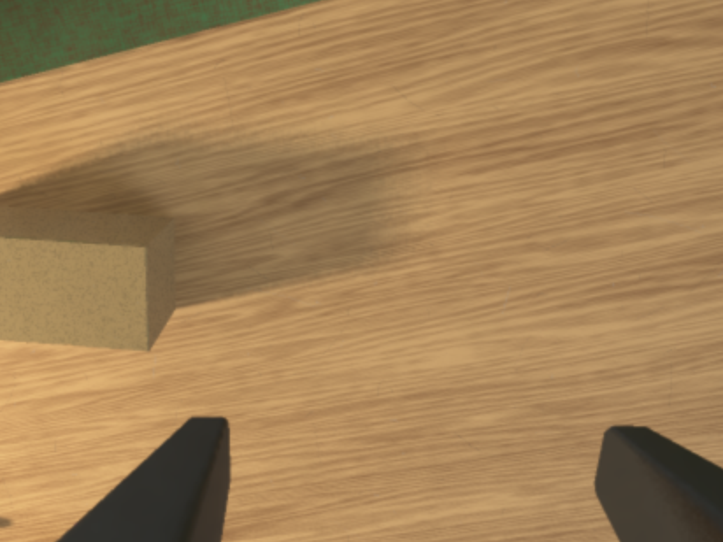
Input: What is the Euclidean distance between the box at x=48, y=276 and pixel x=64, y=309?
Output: I'd say 2 cm.
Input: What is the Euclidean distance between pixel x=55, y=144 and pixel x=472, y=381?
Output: I'd say 27 cm.
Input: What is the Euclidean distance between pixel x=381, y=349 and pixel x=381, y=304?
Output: I'd say 3 cm.
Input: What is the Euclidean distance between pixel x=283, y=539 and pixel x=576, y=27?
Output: I'd say 35 cm.
